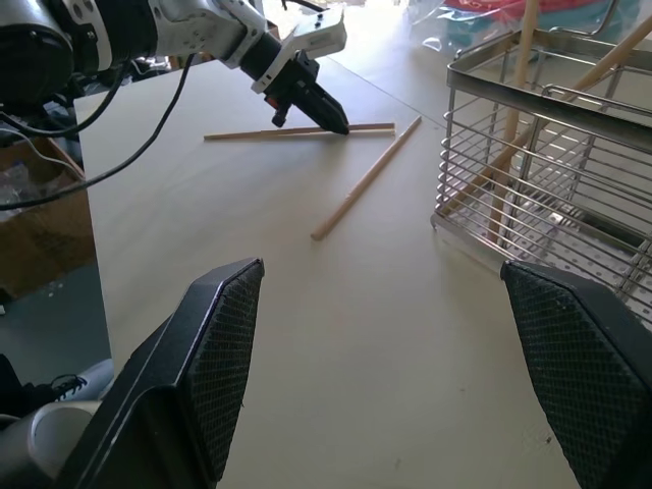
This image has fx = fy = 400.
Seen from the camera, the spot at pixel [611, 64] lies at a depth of 0.233 metres.
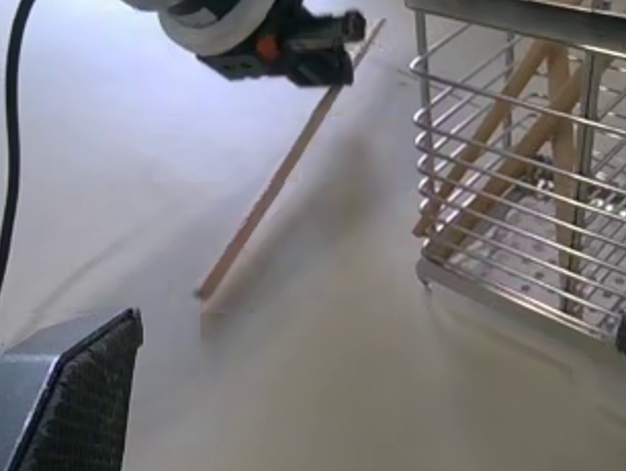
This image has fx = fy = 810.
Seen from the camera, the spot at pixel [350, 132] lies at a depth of 0.448 metres.
